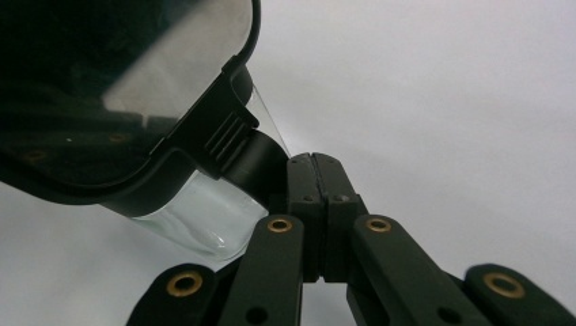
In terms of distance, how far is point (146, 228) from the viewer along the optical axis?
0.593 feet

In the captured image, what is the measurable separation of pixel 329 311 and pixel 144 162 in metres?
0.098

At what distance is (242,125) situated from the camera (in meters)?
0.091

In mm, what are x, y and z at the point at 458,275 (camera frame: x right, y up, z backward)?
(71, -47, -122)

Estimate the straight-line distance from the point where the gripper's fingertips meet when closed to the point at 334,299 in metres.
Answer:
0.059

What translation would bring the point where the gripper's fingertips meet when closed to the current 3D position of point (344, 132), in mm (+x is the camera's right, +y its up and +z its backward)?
(25, 25, -65)

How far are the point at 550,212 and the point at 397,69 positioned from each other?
0.113 metres

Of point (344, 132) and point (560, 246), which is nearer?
point (560, 246)

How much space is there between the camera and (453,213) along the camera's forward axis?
0.135 meters

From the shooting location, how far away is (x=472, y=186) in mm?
139

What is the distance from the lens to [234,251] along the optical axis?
158mm

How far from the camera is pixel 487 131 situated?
15.1 centimetres

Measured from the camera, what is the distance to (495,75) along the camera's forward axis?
167mm

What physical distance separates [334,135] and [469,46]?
102 mm

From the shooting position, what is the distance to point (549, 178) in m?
0.131

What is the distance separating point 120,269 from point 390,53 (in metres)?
0.218

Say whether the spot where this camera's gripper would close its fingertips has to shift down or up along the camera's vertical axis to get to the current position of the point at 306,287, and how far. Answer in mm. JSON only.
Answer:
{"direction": "down", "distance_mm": 51}

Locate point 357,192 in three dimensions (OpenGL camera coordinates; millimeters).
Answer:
(37, -15, -154)

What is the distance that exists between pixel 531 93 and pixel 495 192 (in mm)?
64

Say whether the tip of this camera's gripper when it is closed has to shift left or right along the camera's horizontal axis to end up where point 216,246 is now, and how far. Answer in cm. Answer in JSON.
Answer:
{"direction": "left", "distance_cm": 4.7}

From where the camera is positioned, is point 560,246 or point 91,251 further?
point 91,251

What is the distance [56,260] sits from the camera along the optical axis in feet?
0.621

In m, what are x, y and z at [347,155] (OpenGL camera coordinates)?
(0.034, 0.004, -0.168)

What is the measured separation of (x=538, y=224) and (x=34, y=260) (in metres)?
0.285

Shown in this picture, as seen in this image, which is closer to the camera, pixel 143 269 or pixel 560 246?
pixel 560 246
